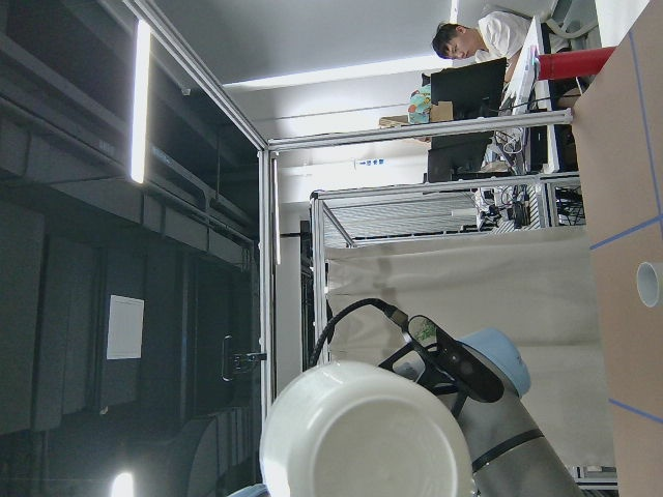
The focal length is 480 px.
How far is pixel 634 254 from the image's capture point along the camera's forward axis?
1045 millimetres

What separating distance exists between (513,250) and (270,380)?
110.1 centimetres

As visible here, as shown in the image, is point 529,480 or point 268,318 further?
point 268,318

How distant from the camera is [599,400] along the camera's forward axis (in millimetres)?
1756

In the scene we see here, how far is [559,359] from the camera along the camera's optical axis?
1.805 metres

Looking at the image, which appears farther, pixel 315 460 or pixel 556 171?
pixel 556 171

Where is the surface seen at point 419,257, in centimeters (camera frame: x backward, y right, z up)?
(-195.5, 35.2, -4.2)

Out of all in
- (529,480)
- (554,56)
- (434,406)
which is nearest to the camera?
(434,406)

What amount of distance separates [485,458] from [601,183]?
3.394 ft

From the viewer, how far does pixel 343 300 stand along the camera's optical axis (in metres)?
1.988

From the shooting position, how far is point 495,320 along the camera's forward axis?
187.3cm

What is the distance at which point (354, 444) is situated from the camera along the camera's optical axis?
0.206m

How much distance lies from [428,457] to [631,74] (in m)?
1.079

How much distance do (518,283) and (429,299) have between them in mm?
350

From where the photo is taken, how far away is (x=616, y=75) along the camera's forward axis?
1.064 metres

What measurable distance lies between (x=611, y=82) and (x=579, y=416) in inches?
48.58

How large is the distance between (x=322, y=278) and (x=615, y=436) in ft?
3.783

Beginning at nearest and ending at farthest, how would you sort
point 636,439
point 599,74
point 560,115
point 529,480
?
point 529,480, point 636,439, point 599,74, point 560,115

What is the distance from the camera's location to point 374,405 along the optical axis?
0.211 m

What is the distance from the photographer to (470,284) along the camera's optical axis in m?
1.908

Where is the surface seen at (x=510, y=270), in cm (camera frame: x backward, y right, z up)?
(-188.9, 69.9, -9.4)

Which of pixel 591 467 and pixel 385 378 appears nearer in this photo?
pixel 385 378

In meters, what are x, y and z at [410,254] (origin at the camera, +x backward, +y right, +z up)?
(-1.965, 0.320, -0.030)
